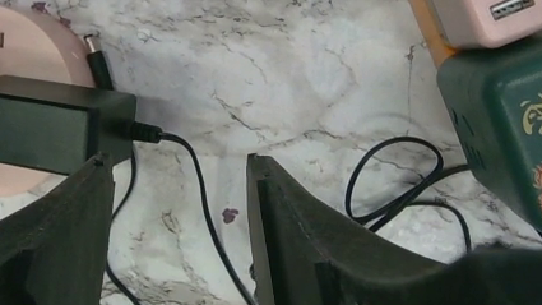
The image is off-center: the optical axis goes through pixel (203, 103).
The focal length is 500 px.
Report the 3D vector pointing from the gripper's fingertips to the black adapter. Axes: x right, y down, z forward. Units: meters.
-0.058, -0.010, 0.053
